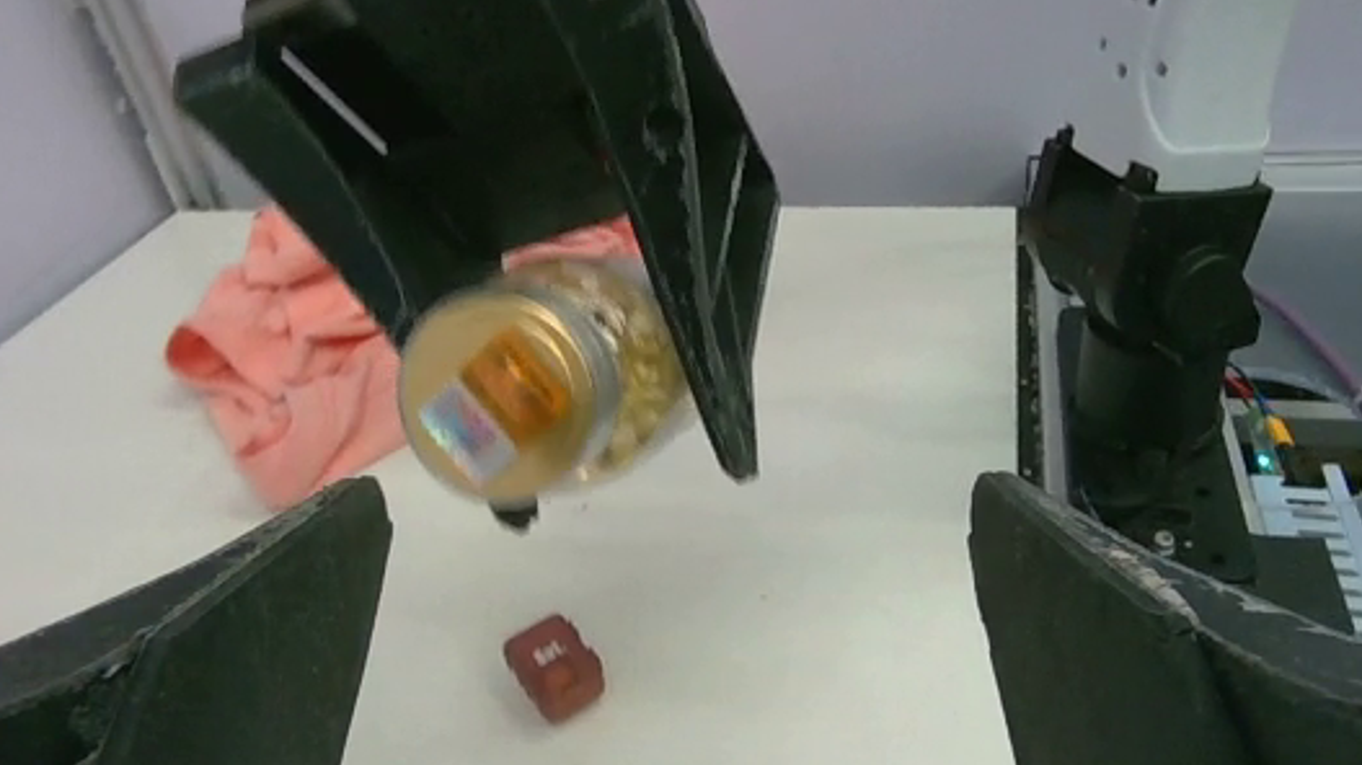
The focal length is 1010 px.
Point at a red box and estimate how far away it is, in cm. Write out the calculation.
Pixel: (562, 675)
Edges: (530, 626), (583, 706)
Size in pixels = √((583 - 530)² + (706 - 626)²) = 96 px
Physical size ≈ 3.9 cm
Distance from the camera = focal length · physical size / size in pixels = 1010 · 3.9 / 96 = 41.0 cm
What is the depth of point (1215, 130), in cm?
36.3
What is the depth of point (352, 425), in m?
0.55
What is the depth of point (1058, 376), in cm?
52.6
